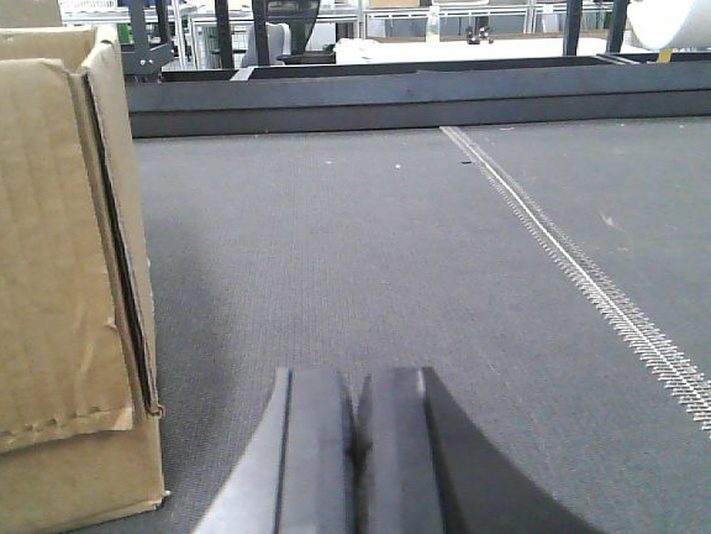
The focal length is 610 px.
1. I need to know if point x=347, y=122 is closer than 0.4 m to the camera. True or false?
False.
2. Which object lies further away from the lens, point x=584, y=228 or point x=130, y=455?
Looks like point x=584, y=228.
3. Need depth of point x=219, y=386 from the camera.
It's about 0.373 m away.
4. I need to know: is point x=420, y=451 over 0.04 m from the camera? True or false?
True.
